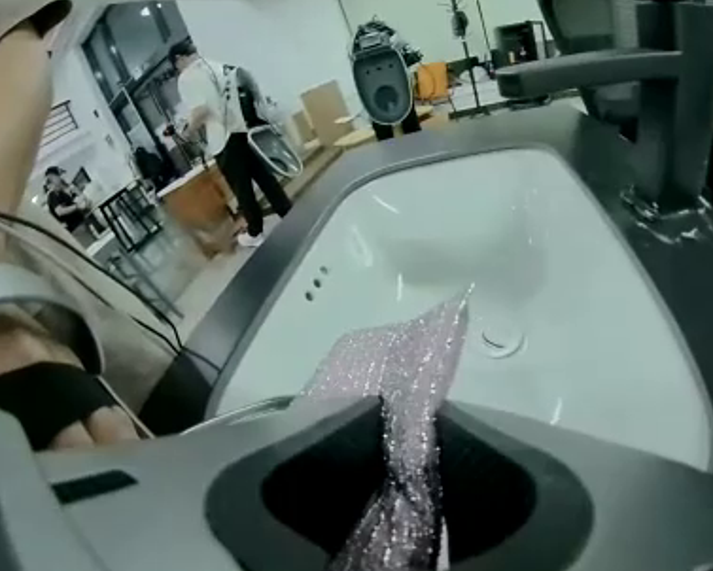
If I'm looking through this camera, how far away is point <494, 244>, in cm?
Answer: 36.6
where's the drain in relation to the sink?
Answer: the round drain is in the bottom of the sink.
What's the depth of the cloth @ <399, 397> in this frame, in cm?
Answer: 9.9
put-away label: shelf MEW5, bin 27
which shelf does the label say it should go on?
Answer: it should go on shelf MEW5.
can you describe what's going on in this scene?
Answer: a gripper is holding a sparkly, pale pinkish piece of fabric over a white sink with a dark surround. behind it is a bright room with a few people, some tables and an orange chair.
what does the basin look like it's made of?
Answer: it looks like glossy white ceramic, or something similar.
